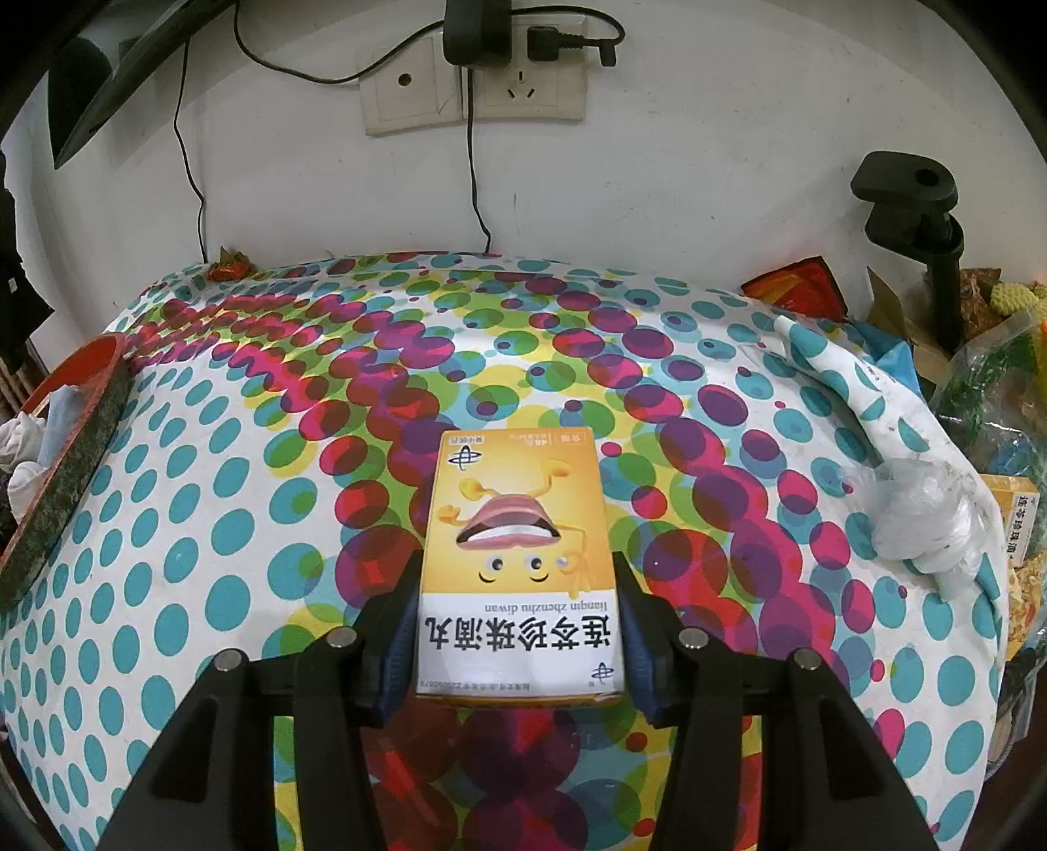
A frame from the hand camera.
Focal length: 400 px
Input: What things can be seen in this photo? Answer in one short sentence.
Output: There is a yellow and white box, a black gripper, a dotted tablecloth, a clear plastic bag, a red tray and wall sockets with cables.
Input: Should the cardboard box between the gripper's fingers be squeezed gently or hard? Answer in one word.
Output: Gently
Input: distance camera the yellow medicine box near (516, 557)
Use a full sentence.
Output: Relative to the camera, the yellow medicine box near (516, 557) sits at a depth of 4.1in.
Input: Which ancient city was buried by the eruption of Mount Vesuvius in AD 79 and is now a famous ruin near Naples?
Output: The city was Pompeii.
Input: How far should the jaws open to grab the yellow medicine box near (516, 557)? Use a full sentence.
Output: The estimated width of the yellow medicine box near (516, 557) is 2.0in.
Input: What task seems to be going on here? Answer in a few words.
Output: Gripping a small box
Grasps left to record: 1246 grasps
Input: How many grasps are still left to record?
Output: 1246 grasps
